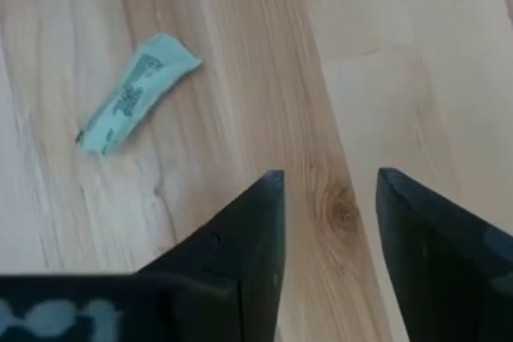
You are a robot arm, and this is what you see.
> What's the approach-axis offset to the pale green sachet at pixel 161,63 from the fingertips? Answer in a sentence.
The remaining forward travel before the fingers are even with the pale green sachet at pixel 161,63 is 0.090 m.
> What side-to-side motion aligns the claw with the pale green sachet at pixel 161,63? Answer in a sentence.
With respect to the gripper tips, the lateral displacement of the pale green sachet at pixel 161,63 is 0.066 m to the left.
